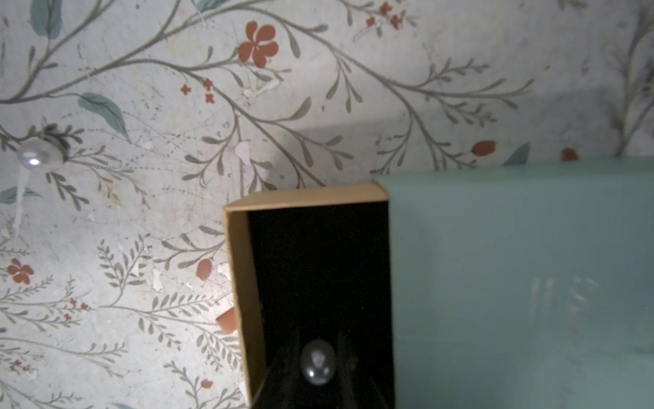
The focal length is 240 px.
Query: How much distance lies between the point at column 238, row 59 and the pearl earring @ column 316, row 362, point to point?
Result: Approximately 111 mm.
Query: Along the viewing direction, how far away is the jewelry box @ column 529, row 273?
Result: 68 mm, roughly.
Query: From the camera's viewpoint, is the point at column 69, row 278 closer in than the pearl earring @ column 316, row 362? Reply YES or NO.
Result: NO
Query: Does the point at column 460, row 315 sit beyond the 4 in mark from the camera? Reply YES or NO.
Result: NO
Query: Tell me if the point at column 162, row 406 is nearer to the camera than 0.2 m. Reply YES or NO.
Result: YES
